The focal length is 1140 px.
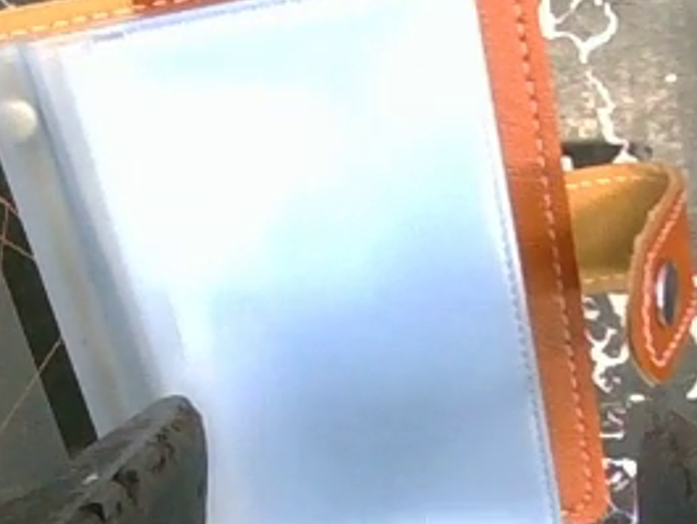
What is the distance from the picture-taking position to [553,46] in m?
0.178

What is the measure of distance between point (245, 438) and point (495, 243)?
47 mm

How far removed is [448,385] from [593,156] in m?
0.046

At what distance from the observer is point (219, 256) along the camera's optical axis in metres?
0.162

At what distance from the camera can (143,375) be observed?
16.7 cm

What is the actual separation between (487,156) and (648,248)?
3.1cm

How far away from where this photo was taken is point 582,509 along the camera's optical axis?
0.186 m

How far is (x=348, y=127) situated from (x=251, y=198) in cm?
1.7

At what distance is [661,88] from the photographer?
0.596ft

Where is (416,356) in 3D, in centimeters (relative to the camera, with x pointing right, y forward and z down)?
(1.0, 16.8, 1.4)

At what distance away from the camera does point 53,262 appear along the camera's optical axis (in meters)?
0.160

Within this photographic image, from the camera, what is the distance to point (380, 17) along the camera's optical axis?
6.08 inches

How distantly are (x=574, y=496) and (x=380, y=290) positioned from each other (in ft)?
0.165

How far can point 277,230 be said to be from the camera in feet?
0.530

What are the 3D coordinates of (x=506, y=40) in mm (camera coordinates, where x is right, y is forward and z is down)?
(22, 160, -31)

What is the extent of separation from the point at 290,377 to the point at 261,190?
0.093 ft

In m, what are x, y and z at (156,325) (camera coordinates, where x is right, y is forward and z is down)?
(-0.027, 0.165, 0.009)

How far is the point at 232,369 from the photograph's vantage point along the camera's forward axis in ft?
0.551
